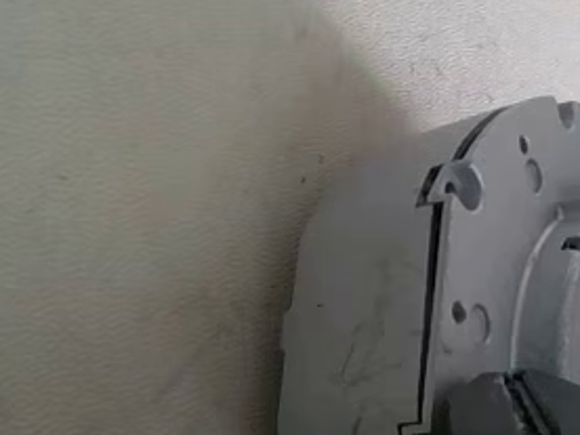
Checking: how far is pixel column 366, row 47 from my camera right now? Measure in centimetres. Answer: 15.6
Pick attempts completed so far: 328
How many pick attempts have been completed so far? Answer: 328 pick attempts
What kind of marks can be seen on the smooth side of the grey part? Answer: Faint dark scuffs and scratches
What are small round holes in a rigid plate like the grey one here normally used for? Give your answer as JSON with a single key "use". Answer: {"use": "usually for screws, bolts or pins that fasten or align parts"}
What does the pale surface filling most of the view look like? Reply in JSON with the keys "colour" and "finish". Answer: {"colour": "off-white to beige", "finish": "finely textured"}
